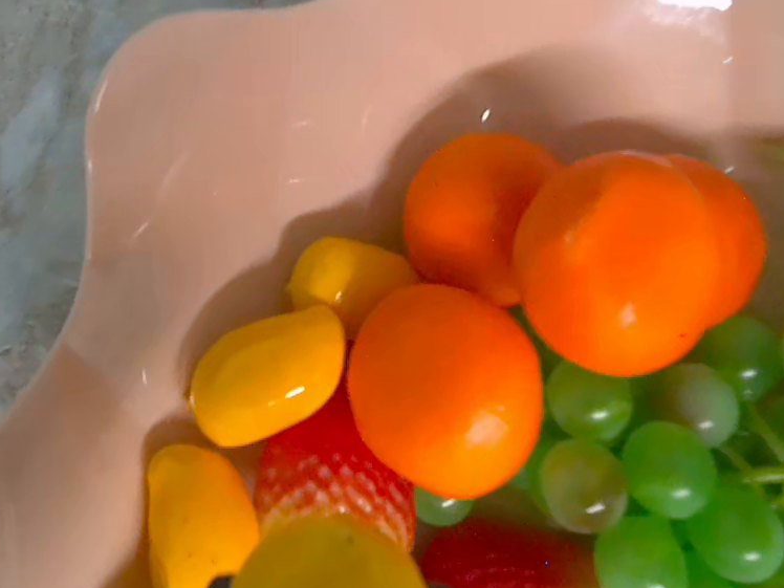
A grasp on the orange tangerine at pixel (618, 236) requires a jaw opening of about 3.8 centimetres.
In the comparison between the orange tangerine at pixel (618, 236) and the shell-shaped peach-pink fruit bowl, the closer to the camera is the orange tangerine.
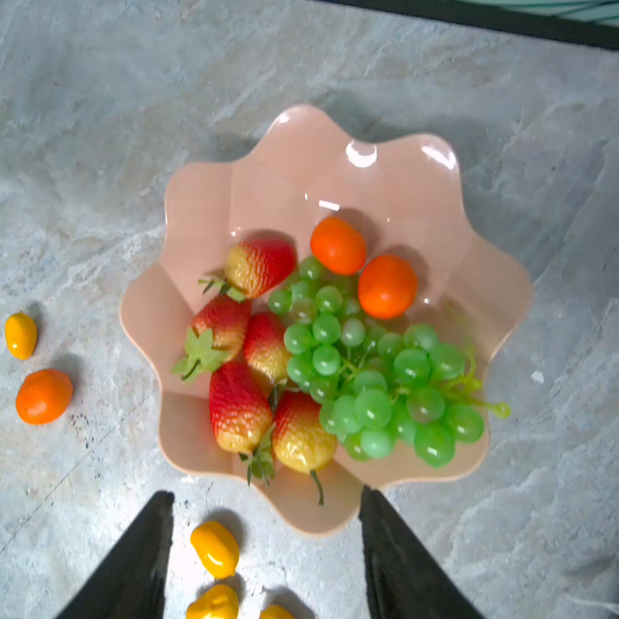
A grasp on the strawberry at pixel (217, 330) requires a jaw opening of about 3.9 centimetres.
